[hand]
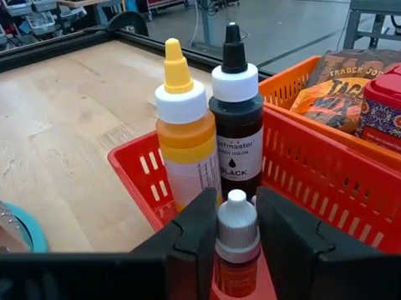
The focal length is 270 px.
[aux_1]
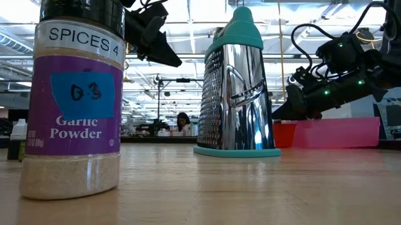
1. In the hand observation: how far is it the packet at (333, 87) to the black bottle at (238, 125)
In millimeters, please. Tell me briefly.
Around 133 mm, point to point.
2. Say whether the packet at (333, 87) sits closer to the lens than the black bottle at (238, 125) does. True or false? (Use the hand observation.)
false
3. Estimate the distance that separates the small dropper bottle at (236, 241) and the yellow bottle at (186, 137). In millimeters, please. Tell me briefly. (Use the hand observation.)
About 67 mm apart.
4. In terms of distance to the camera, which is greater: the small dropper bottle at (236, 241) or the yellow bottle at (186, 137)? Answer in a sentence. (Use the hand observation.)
That would be the yellow bottle.
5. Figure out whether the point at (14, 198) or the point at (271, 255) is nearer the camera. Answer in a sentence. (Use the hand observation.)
That's the point at (271, 255).
